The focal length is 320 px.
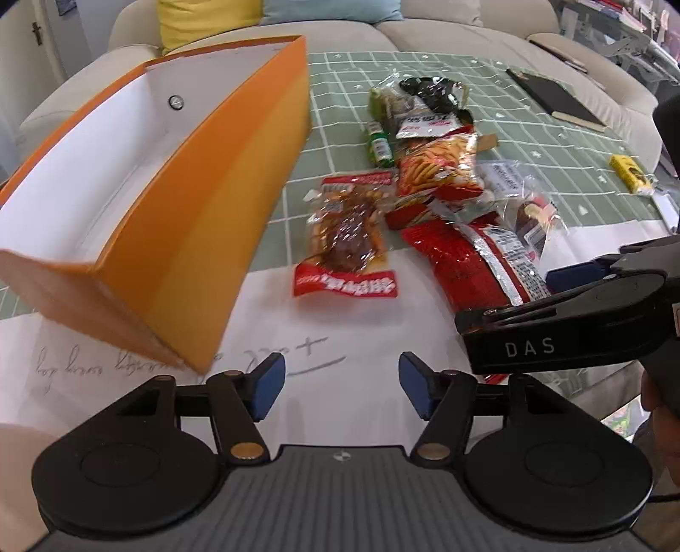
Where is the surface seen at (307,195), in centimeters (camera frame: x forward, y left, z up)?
(26.7, 3.0, 7.7)

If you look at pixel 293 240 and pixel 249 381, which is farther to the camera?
pixel 293 240

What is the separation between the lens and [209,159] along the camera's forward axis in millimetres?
145

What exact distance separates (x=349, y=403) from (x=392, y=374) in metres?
0.031

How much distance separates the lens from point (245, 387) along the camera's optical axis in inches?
3.81

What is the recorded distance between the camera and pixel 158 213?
0.115 metres

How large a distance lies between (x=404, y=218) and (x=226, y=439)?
0.672ft

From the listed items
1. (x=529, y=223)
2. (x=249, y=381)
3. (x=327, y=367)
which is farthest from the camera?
(x=529, y=223)

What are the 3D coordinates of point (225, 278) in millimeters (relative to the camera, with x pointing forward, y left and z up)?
(189, 73, 3)

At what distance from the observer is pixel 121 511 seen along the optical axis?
3.5 cm

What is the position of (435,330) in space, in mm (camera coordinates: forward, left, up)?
(196, -60, -30)

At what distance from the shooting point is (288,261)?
0.228m

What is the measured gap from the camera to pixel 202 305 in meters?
0.165

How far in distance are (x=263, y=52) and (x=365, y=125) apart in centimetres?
13.9

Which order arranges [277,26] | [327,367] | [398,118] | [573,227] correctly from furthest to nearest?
[277,26] → [398,118] → [573,227] → [327,367]

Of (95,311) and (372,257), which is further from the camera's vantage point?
(372,257)

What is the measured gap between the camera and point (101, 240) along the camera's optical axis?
0.812 feet

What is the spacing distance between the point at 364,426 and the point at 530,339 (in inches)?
4.07

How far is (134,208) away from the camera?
100 millimetres

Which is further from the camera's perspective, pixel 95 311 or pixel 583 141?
pixel 583 141

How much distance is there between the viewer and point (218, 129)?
0.478ft

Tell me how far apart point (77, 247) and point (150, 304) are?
0.232 m

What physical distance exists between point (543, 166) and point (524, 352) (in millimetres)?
307
